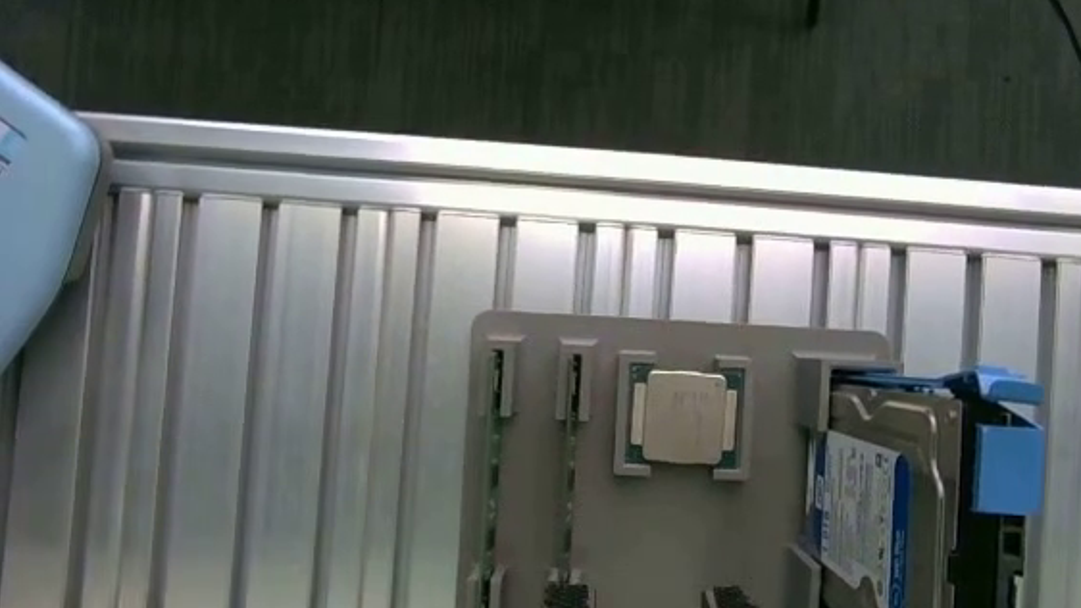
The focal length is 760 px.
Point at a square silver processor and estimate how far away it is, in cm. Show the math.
Position in the image: (679, 403)
Opposite edges: (635, 415), (725, 419)
Apparent span = √((725 - 635)² + (419 - 415)²) = 90 px
True span ≈ 4.3 cm
Distance from the camera = focal length × true span / apparent span = 760 × 4.3 / 90 = 36.3 cm
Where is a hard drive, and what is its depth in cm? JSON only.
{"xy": [885, 497], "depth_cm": 27.6}
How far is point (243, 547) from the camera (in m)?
0.370
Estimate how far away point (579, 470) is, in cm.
37.0
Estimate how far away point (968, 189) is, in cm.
39.0
